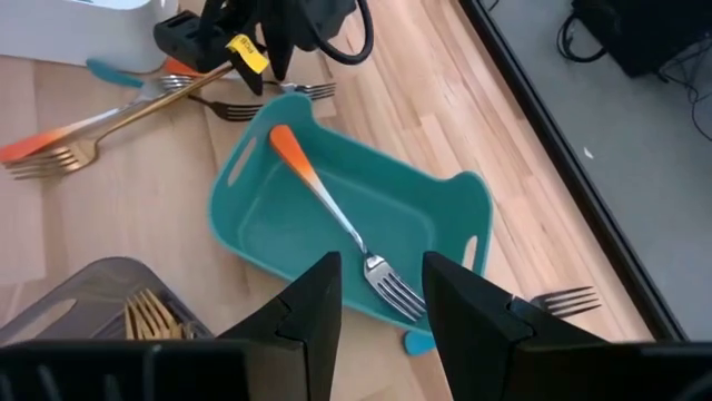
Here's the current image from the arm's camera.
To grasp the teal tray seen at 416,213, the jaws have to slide right.
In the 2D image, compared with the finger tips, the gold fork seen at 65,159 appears higher.
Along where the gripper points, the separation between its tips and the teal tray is 9.5 inches.
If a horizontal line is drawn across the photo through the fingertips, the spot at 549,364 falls below it.
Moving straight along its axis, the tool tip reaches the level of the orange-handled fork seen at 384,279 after 7.0 inches.
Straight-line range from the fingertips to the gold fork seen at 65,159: 12.7 inches.
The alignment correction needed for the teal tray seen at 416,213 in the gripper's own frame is 2.1 inches right and 3.2 inches down.
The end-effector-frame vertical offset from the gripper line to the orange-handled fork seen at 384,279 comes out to 4.6 inches down.
